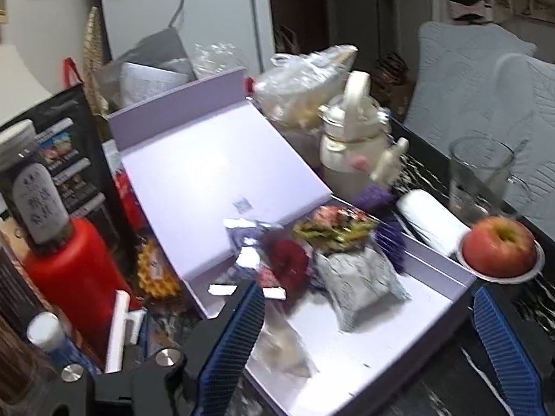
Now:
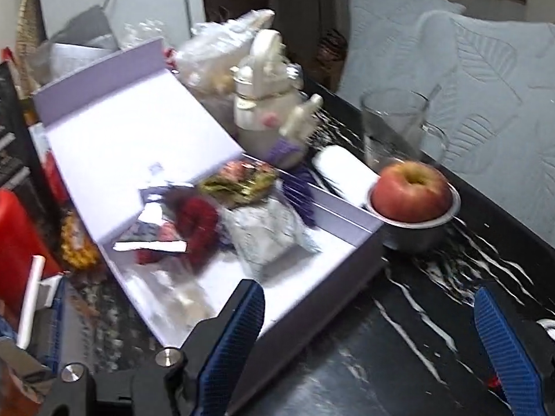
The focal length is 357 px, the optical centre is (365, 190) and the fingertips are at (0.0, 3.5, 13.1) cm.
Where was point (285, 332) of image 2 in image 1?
[382, 379]
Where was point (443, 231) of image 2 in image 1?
[524, 284]
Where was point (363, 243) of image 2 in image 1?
[458, 298]
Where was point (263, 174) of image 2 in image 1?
[361, 223]
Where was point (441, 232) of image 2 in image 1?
[523, 285]
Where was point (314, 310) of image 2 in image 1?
[407, 359]
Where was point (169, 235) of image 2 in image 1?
[267, 281]
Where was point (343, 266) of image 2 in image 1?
[440, 319]
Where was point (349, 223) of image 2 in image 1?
[443, 275]
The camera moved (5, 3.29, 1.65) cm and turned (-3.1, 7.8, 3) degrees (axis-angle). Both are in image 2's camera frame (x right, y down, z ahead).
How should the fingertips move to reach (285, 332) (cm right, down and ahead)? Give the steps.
Match in image 1: (382, 379)
Lens distortion: too large to triangulate
Depth ≈ 26.2 cm
Right of the camera ≈ -6.3 cm
Down from the camera ≈ 11.2 cm
From the fingertips = (right, down, depth) − fingertips = (-6.3, 11.2, 26.2) − (0.0, 3.5, 13.1) = (-6.3, 7.7, 13.1) cm
Is that point where the fingertips would close? no
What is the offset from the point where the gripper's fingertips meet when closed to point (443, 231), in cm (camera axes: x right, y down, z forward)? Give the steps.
Match in image 1: (524, 284)
Lens distortion: too large to triangulate
Depth ≈ 36.9 cm
Right of the camera ≈ 8.2 cm
Down from the camera ≈ 4.3 cm
From the fingertips = (right, down, depth) − fingertips = (8.2, 4.3, 36.9) − (0.0, 3.5, 13.1) = (8.2, 0.8, 23.8) cm
Is that point where the fingertips would close? no
